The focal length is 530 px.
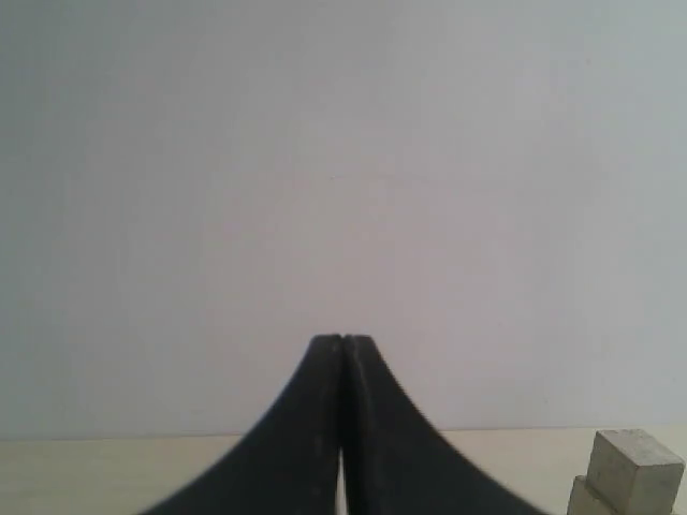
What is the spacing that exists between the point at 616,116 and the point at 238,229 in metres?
0.505

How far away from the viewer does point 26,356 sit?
0.639m

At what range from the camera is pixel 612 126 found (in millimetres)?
691

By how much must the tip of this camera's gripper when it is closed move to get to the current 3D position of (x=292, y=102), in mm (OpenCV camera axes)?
(-60, -187, 504)

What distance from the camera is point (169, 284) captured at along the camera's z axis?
647 mm

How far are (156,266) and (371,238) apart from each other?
267 mm

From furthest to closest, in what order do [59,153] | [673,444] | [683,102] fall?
[673,444] → [683,102] → [59,153]

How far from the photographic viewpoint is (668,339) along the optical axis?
776mm

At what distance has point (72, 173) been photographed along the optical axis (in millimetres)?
606

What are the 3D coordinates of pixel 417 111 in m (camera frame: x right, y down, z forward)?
(0.092, -0.150, 0.648)

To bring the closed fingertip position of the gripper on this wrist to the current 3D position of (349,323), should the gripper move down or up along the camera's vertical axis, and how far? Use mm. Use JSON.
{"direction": "down", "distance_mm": 86}

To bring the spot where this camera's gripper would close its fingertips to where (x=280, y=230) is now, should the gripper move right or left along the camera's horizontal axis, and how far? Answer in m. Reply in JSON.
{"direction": "left", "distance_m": 0.077}

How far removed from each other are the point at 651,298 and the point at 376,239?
41.1 centimetres

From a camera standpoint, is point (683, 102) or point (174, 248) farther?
point (683, 102)

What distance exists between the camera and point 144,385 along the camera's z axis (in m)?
0.667

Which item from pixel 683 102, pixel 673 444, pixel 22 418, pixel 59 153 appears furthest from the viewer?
pixel 673 444

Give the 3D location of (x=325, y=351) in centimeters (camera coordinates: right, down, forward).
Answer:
(-0.3, 2.3, 10.5)

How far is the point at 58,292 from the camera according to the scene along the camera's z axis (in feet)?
2.066

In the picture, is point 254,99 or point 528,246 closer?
point 254,99

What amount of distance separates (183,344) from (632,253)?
2.017 feet

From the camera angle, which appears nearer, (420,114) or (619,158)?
(420,114)

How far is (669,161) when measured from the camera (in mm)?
715

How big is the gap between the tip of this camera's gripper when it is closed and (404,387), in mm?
633

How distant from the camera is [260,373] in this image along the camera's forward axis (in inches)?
27.01

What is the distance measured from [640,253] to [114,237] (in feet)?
2.264

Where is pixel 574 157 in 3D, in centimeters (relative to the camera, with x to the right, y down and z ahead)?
(30.3, -10.0, 69.2)

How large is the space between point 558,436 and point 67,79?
79.4cm
